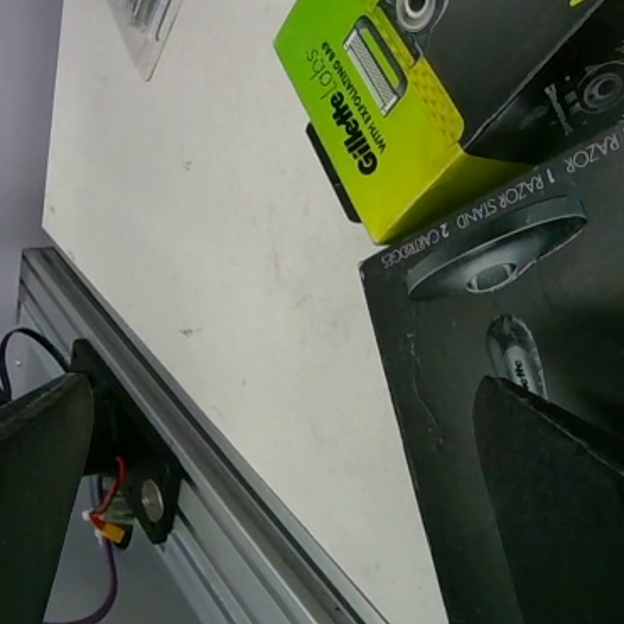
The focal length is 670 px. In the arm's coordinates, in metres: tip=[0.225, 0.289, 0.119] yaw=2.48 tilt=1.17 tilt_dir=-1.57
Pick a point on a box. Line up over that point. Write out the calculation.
Box: at (468, 34)
Where the gripper would land: (457, 356)
Error right in the image ≈ 0.002 m
Error up in the image ≈ 0.087 m
Image right, in the arm's axes = (cos(yaw), sin(yaw)) = (cos(2.48), sin(2.48)) = (-0.789, 0.614)
Image up, in the arm's axes = (-sin(yaw), cos(yaw)) = (-0.614, -0.789)
Move = error right × image right + error up × image up = 0.002 × (-0.789, 0.614) + 0.087 × (-0.614, -0.789) = (-0.055, -0.067) m
New position = tip + move = (0.225, 0.289) + (-0.055, -0.067) = (0.170, 0.222) m
Distance to move = √((-0.055)² + (-0.067)²) = 0.087 m
Lined up before the move (within 0.02 m)? 0.087 ≥ 0.02, so no
